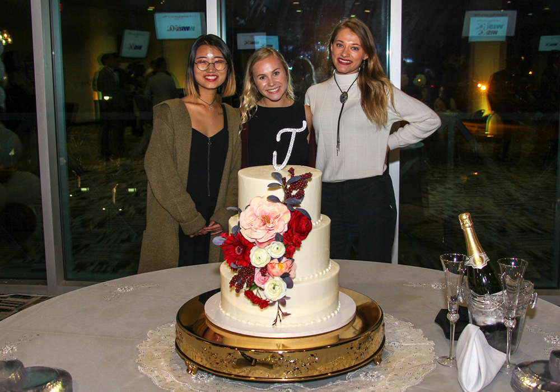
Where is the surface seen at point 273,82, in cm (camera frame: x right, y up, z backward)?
(-3, 55, -269)

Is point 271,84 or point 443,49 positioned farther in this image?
point 443,49

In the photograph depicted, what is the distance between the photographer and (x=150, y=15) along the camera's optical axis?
3.76 m

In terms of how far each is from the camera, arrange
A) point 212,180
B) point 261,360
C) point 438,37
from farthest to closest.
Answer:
point 438,37 → point 212,180 → point 261,360

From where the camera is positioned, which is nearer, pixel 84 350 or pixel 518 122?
pixel 84 350

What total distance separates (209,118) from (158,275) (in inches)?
36.2

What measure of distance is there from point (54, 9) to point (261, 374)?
330 centimetres

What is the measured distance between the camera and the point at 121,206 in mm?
4055

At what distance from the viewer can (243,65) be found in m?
3.71

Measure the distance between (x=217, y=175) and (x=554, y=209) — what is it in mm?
2419

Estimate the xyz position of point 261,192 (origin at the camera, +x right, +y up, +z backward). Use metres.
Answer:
(-0.05, 0.01, -1.39)

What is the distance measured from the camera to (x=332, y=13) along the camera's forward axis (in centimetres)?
359

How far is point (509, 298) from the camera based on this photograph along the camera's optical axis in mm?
1307

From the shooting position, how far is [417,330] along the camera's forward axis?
1.57 m

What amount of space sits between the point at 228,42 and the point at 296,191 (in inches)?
101

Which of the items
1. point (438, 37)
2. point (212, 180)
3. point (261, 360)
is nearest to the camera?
point (261, 360)

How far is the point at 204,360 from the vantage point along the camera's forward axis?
131 cm

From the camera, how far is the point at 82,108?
12.8ft

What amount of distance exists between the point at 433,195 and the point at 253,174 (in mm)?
2617

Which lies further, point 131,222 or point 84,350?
point 131,222

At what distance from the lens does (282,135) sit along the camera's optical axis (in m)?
2.67

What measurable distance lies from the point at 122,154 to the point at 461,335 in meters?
3.12

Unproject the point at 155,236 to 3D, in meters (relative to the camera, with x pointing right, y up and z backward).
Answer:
(-0.59, -0.19, -2.64)
